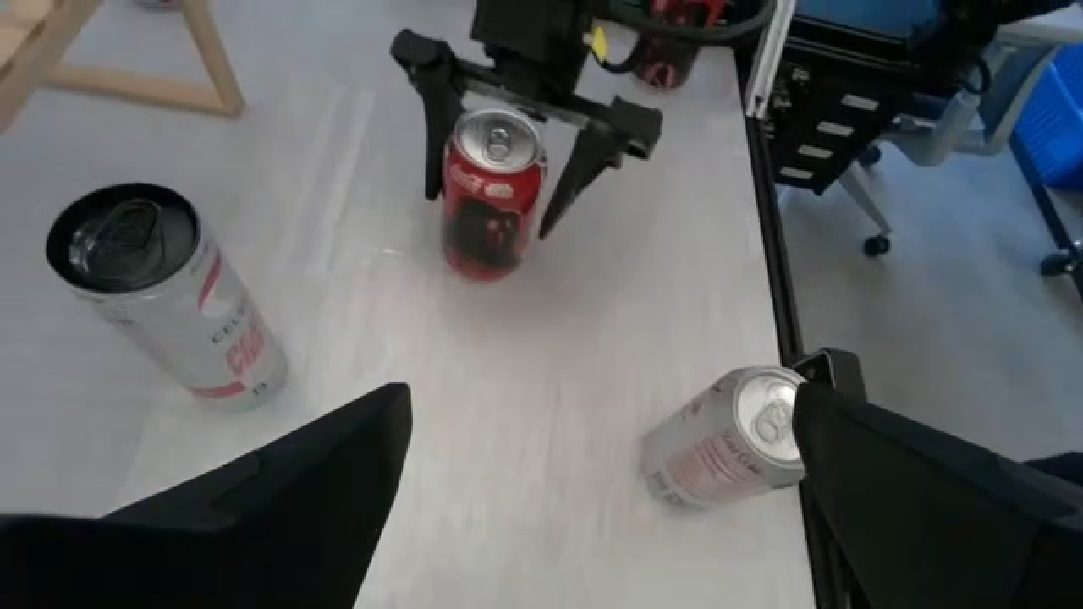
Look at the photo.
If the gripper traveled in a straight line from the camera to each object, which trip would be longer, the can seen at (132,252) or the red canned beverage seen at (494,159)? the red canned beverage
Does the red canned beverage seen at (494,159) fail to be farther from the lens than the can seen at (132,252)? no
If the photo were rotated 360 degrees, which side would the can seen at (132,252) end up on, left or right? left
